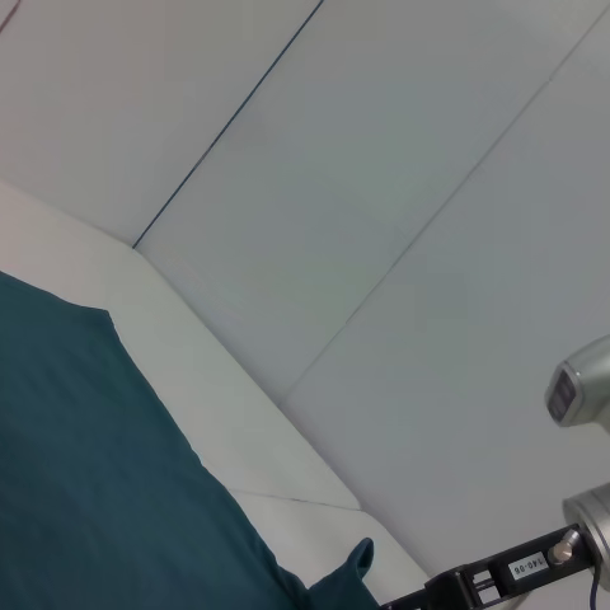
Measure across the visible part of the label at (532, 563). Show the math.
Actual size ≈ 2.4 cm
Opposite edges: (511, 572), (545, 559)
Size in the image = sqrt((545 - 511)^2 + (572 - 559)^2) = 36 px
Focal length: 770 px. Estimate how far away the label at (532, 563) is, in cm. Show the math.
Distance = focal length * actual size / size in the image = 770 * 2.4 / 36 = 51.3 cm
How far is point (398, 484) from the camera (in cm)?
93.0
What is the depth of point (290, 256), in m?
1.073
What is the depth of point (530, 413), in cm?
87.2
